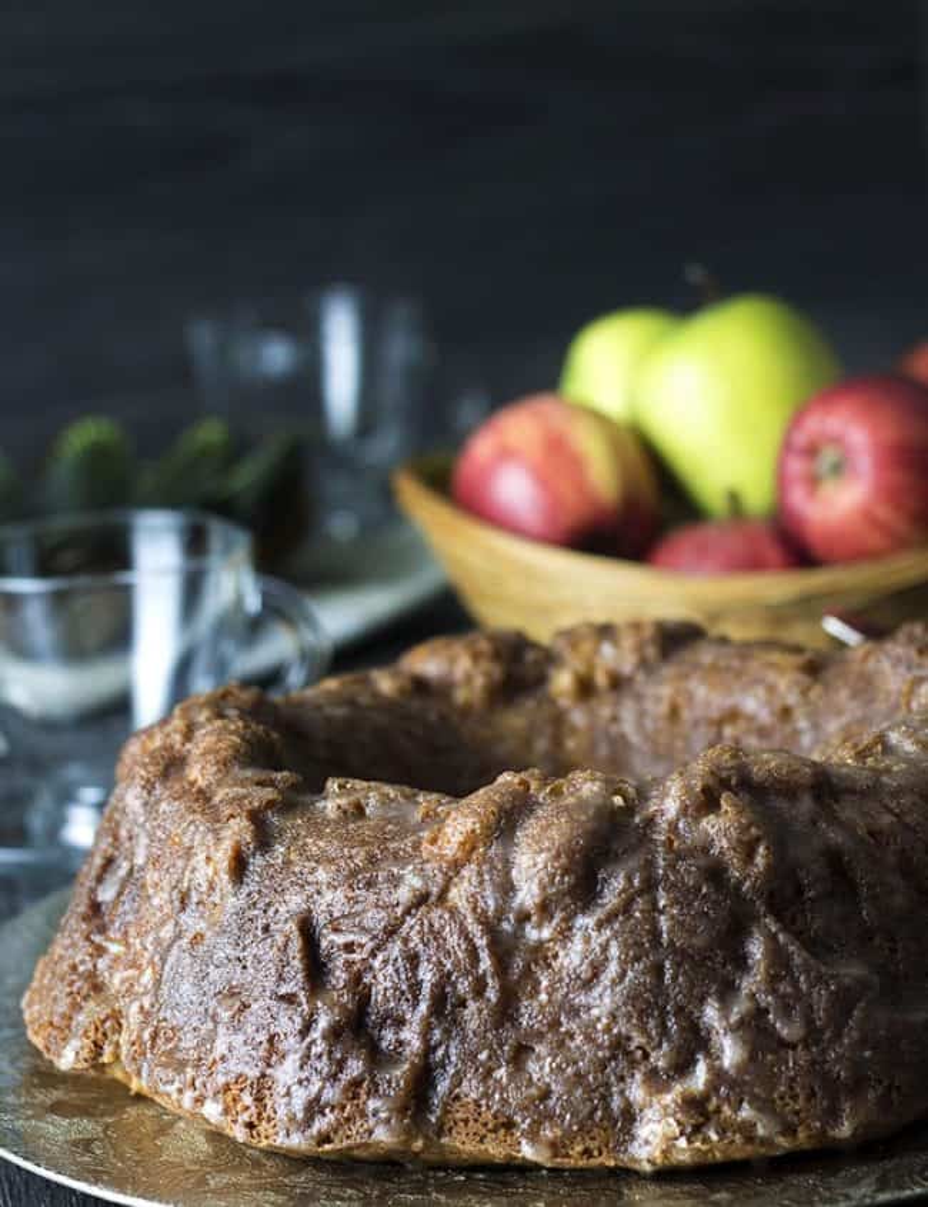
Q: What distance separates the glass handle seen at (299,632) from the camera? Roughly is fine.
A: Along the camera's viewing axis, the glass handle seen at (299,632) is 40 inches out.
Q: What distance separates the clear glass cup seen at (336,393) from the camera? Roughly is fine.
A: Along the camera's viewing axis, the clear glass cup seen at (336,393) is 50 inches out.
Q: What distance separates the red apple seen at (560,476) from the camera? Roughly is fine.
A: Along the camera's viewing axis, the red apple seen at (560,476) is 40 inches out.
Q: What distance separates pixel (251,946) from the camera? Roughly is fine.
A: Along the camera's viewing axis, pixel (251,946) is 27 inches out.
